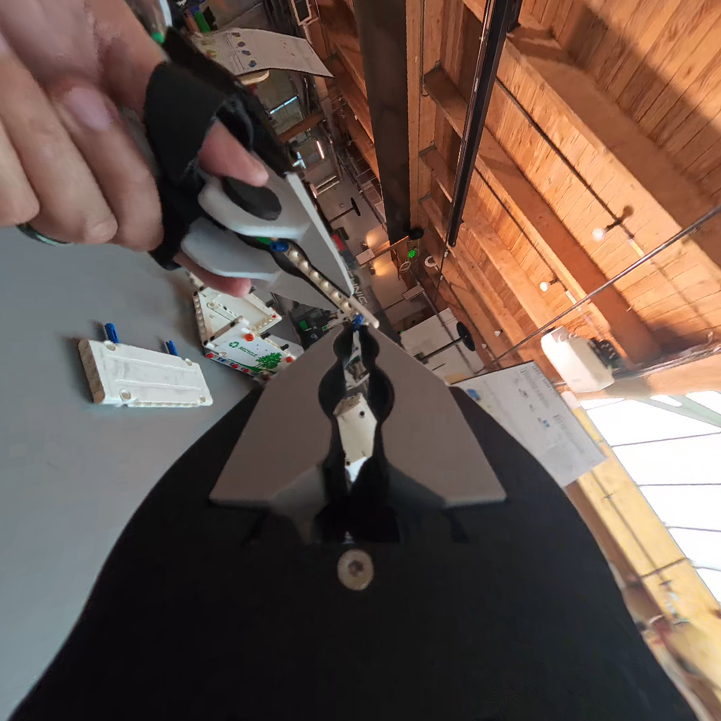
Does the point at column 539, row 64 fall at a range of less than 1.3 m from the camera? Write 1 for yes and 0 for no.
0
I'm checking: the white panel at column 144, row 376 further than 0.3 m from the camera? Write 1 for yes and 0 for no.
0
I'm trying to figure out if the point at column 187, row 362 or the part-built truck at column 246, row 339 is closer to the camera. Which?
the point at column 187, row 362
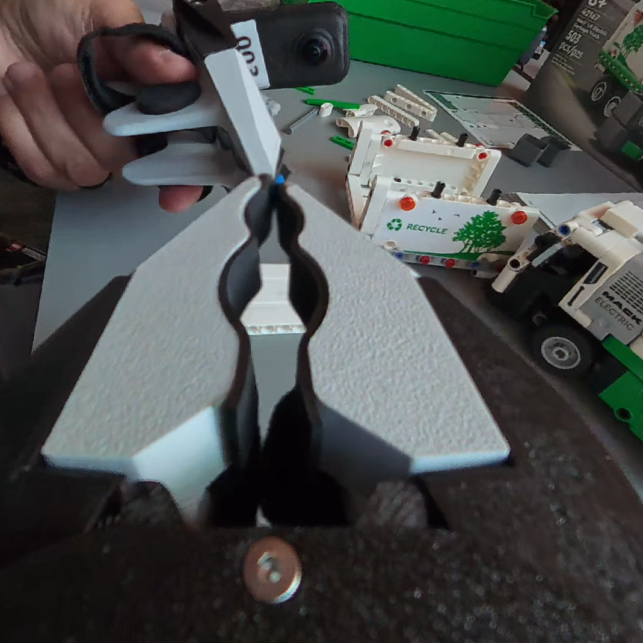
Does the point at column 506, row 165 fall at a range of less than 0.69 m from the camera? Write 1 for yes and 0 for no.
1
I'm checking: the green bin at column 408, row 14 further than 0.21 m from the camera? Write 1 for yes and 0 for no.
1
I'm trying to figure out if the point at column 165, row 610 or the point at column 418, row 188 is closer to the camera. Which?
the point at column 165, row 610
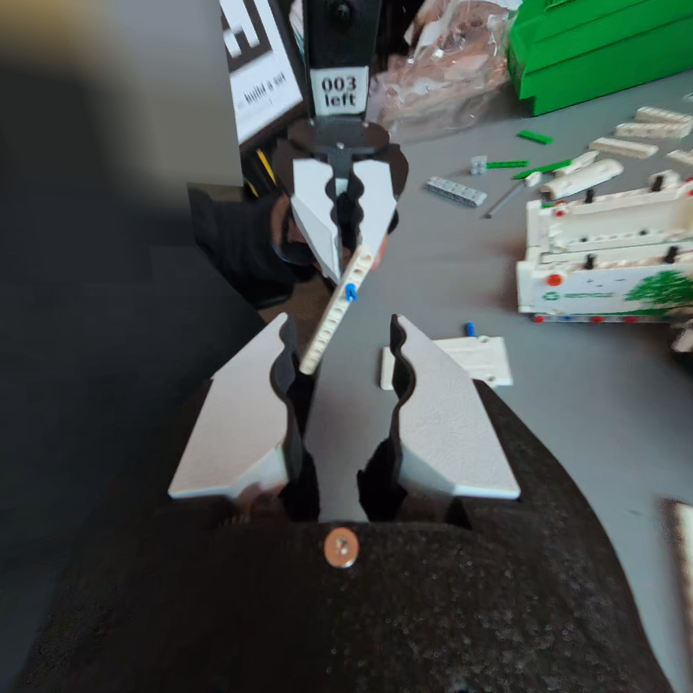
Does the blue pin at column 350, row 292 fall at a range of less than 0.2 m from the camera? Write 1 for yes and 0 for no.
1
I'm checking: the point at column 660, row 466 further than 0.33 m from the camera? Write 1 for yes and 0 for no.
0
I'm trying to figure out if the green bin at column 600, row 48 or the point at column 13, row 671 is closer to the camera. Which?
the point at column 13, row 671
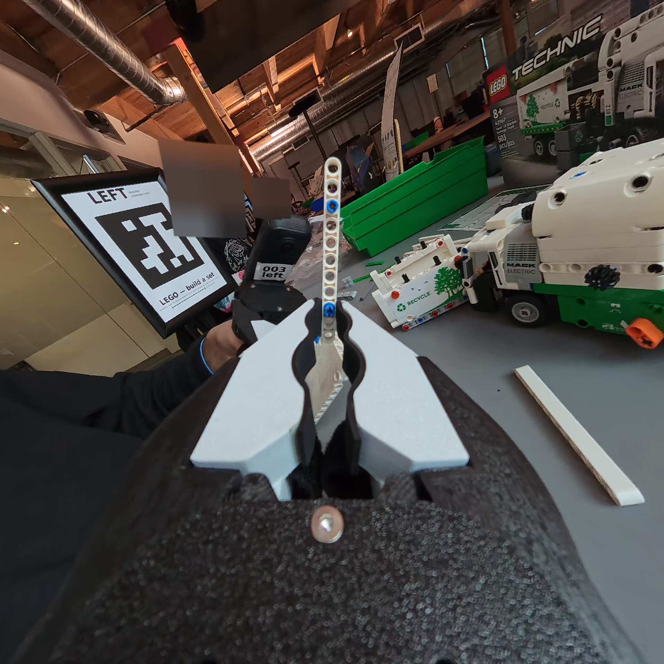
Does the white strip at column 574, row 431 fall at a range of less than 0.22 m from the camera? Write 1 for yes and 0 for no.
1
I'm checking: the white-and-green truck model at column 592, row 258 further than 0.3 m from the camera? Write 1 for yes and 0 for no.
0
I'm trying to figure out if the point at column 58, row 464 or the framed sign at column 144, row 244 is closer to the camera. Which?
the point at column 58, row 464
